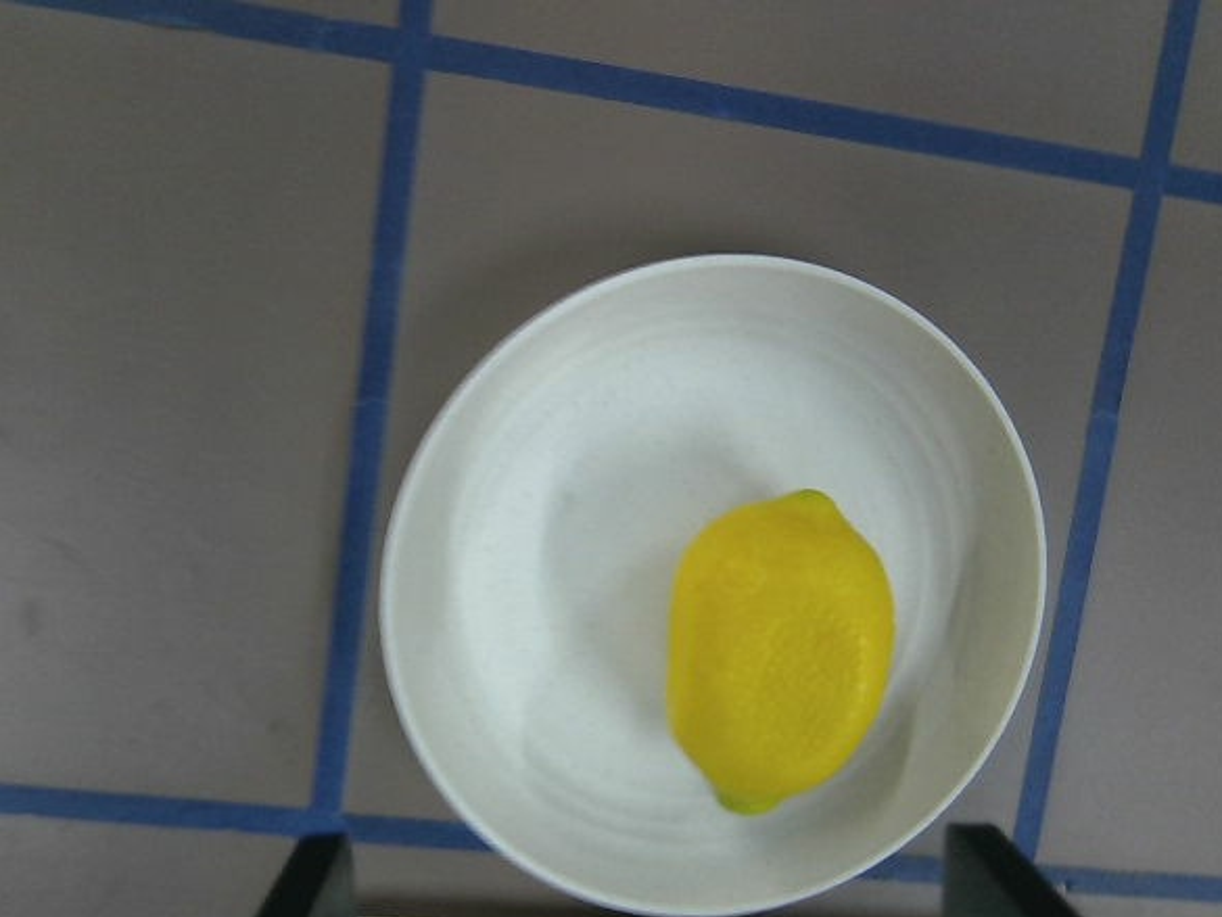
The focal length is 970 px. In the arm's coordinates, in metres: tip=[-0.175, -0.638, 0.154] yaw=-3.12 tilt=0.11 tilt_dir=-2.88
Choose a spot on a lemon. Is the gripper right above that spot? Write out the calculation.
Lemon: at (782, 627)
Going straight down, the gripper lands at: (560, 645)
Offset right in the picture ≈ 0.054 m
Offset up in the picture ≈ 0.015 m
Picture right, in the arm's axes = (cos(yaw), sin(yaw)) = (cos(-3.12), sin(-3.12)) = (-1.000, -0.022)
Picture up, in the arm's axes = (-sin(yaw), cos(yaw)) = (0.022, -1.000)
Move = offset right * picture right + offset up * picture up = 0.054 * (-1.000, -0.022) + 0.015 * (0.022, -1.000) = (-0.054, -0.016) m
Target = tip + move = (-0.175, -0.638) + (-0.054, -0.016) = (-0.229, -0.654) m
Length of the move = sqrt((-0.054)^2 + (-0.016)^2) = 0.056 m
Lined up (within 0.02 m)? 0.056 >= 0.02, so no
